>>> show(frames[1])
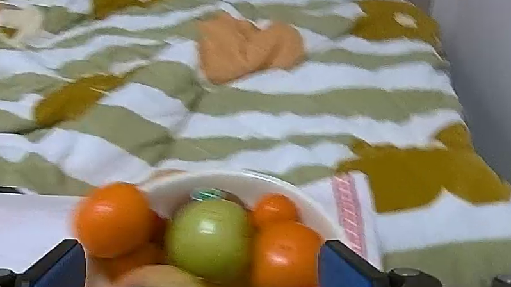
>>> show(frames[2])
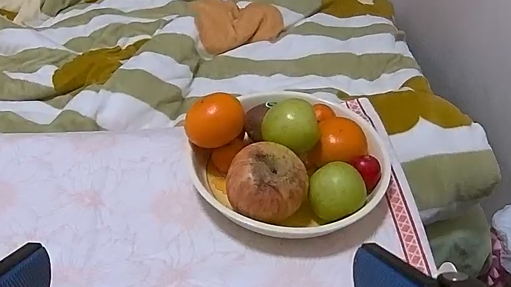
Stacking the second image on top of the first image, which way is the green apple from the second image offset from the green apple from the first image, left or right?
right
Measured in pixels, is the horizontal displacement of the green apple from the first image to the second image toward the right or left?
right
